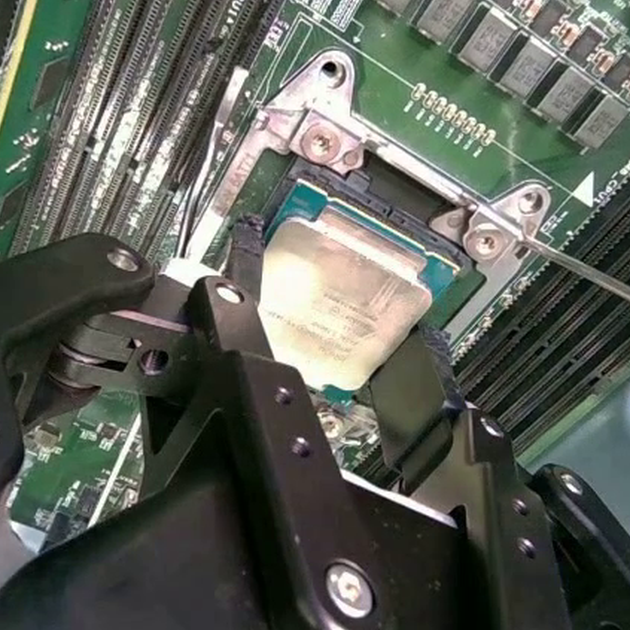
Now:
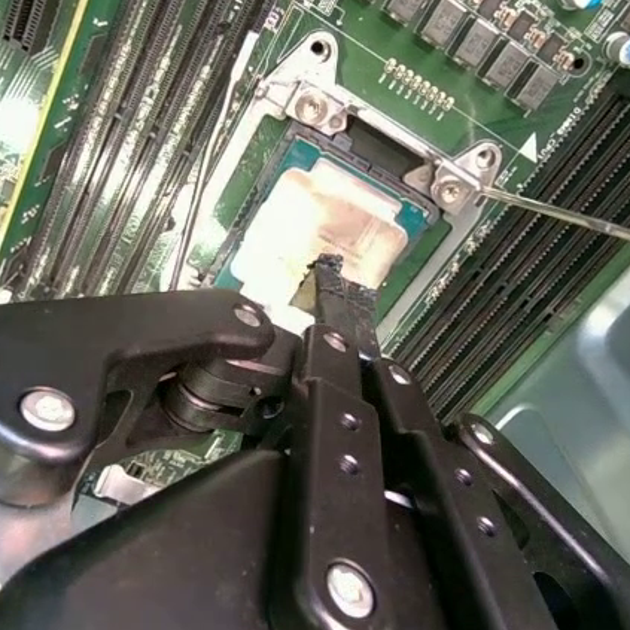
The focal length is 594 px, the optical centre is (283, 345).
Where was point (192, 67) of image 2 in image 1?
[177, 92]
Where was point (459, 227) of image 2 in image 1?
[494, 278]
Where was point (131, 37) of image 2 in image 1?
[103, 56]
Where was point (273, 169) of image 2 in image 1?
[273, 213]
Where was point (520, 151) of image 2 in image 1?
[573, 193]
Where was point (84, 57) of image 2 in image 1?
[36, 88]
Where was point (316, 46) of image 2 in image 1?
[328, 68]
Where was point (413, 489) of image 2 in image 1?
on the gripper
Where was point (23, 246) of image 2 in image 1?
out of view
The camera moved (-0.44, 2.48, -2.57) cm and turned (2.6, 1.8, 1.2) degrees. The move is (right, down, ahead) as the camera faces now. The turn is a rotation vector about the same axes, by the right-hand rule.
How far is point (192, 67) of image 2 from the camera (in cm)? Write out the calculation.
Same point in image 1: (177, 92)
Lens distortion: small
With the camera's turn undone = (177, 92) rotated by (-2.6, -1.8, -1.2) degrees = (155, 124)
Shift in y = 124 - 67 = 57 px
Pixels from centre = 124 - 345 = -221 px
Depth = (focal length · move down - pixels from centre · move ahead) / shift = (594 · 2.48 - (-221) · (-2.57)) / 57 = (1473.12 - 567.97) / 57 = 905.15 / 57 = 15.9 cm
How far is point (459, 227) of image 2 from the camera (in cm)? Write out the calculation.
Same point in image 1: (494, 278)
Lens distortion: small
With the camera's turn undone = (494, 278) rotated by (-2.6, -1.8, -1.2) degrees = (471, 302)
Shift in y = 302 - 227 = 75 px
Pixels from centre = 302 - 345 = -43 px
Depth = (focal length · move down - pixels from centre · move ahead) / shift = (594 · 2.48 - (-43) · (-2.57)) / 75 = (1473.12 - 110.51) / 75 = 1362.61 / 75 = 18.2 cm
